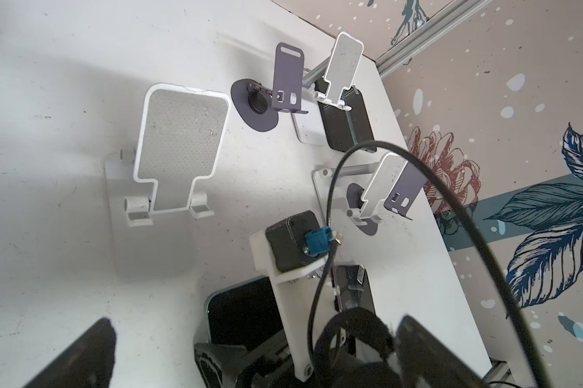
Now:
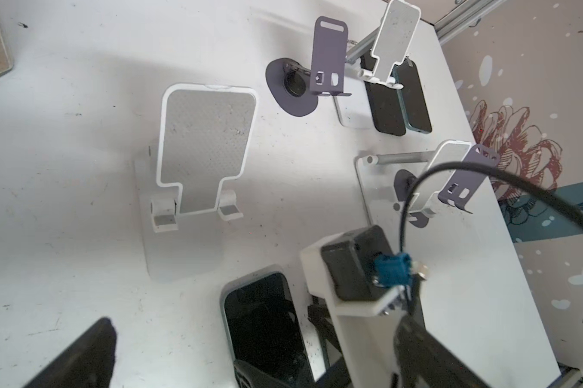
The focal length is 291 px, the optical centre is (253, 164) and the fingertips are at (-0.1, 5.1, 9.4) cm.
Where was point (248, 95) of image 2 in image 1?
[222, 100]
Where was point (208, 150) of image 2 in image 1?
[183, 148]
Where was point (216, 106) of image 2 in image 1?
[193, 107]
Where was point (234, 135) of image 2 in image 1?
[208, 136]
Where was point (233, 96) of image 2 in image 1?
[208, 99]
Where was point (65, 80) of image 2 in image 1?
[35, 83]
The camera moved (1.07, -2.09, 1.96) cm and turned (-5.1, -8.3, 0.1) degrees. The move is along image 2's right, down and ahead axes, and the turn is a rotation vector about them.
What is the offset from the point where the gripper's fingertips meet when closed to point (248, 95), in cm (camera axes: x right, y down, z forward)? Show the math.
Match in image 1: (222, 100)
Lens distortion: small
Without the rotation = (222, 100) rotated by (5.1, 8.3, -0.1) degrees = (264, 73)
Disparity in y = 73 − 95 = -22 px
Pixels from centre = 73 − 164 = -91 px
Depth = (focal length × move down − pixels from centre × move ahead) / disparity = (291 × (-2.09) − (-91) × 1.96) / (-22) = (-608.19 − (-178.36)) / (-22) = -429.83 / (-22) = 19.5 cm
Right of the camera ≈ -0.3 cm
Down from the camera ≈ -4.3 cm
From the fingertips = (right, down, depth) − fingertips = (-0.3, -4.3, 19.5) − (-0.1, 5.1, 9.4) = (-0.2, -9.4, 10.1) cm
Between the fingers? no
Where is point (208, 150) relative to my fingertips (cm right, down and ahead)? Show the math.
Match in image 1: (183, 148)
Lens distortion: small
Without the rotation = (183, 148) rotated by (5.1, 8.3, -0.1) degrees = (226, 123)
Disparity in y = 123 − 150 = -27 px
Pixels from centre = 123 − 164 = -41 px
Depth = (focal length × move down − pixels from centre × move ahead) / disparity = (291 × (-2.09) − (-41) × 1.96) / (-27) = (-608.19 − (-80.36)) / (-27) = -527.83 / (-27) = 19.5 cm
Right of the camera = (x − centre x) × depth / focal length = (208 − 253) × 19.5 / 291 = -3.0 cm
Down from the camera = (y − centre y) × depth / focal length = (150 − 164) × 19.5 / 291 = -0.9 cm
From the fingertips = (right, down, depth) − fingertips = (-3.0, -0.9, 19.5) − (-0.1, 5.1, 9.4) = (-2.9, -6.0, 10.1) cm
Between the fingers? no
